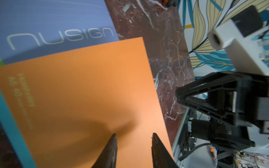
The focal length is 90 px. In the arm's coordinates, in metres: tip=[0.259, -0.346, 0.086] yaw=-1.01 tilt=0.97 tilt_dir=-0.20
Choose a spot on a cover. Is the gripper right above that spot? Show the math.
Cover: pixel (81, 90)
Going straight down, the gripper lands at: (120, 131)
Gap right in the picture ≈ -0.043 m
Gap up in the picture ≈ 0.044 m
Picture right, in the arm's axes = (cos(yaw), sin(yaw)) = (cos(-1.01), sin(-1.01)) = (0.532, -0.847)
Picture up, in the arm's axes = (-sin(yaw), cos(yaw)) = (0.847, 0.532)
Move = gap right × picture right + gap up × picture up = -0.043 × (0.532, -0.847) + 0.044 × (0.847, 0.532) = (0.014, 0.060) m
Goal = tip + move = (0.259, -0.346) + (0.014, 0.060) = (0.273, -0.286) m
Length of the move = √(0.014² + 0.060²) = 0.062 m
Lined up (within 0.02 m)? 0.062 ≥ 0.02, so no
